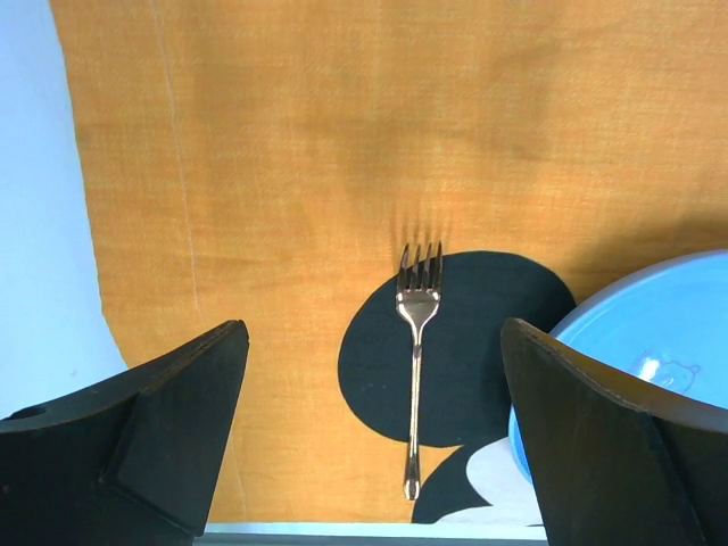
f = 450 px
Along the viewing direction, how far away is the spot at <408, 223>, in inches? That's 8.7 inches.
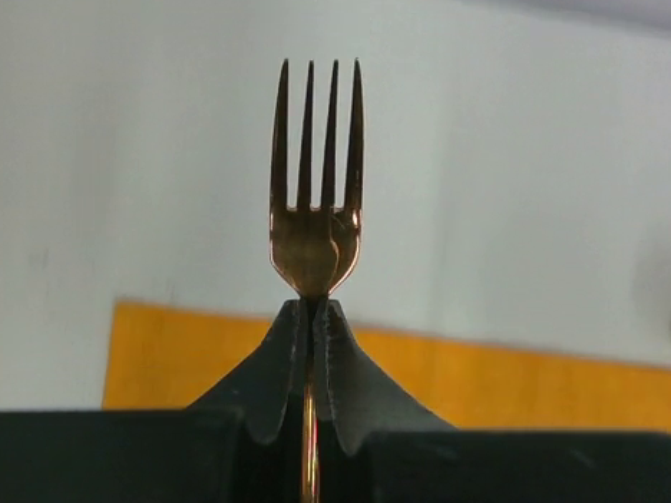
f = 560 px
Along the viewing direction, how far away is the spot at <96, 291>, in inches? That's 14.9 inches.
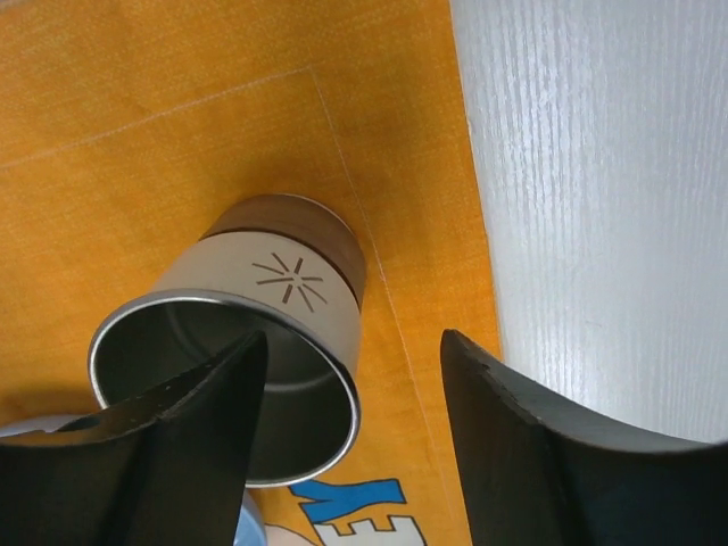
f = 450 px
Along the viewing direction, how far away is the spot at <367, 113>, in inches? That's 6.2 inches.
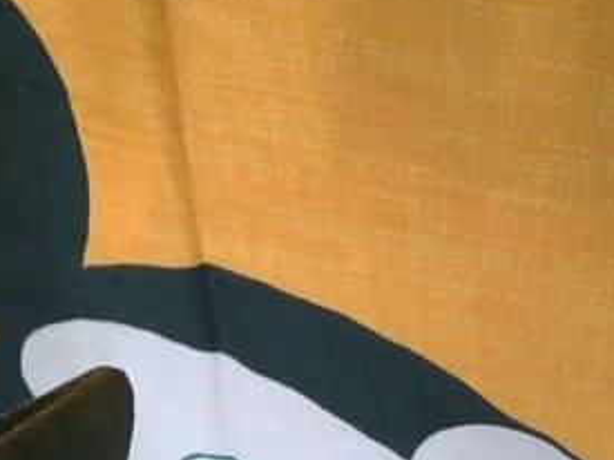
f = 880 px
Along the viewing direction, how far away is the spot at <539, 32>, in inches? That's 6.6 inches.
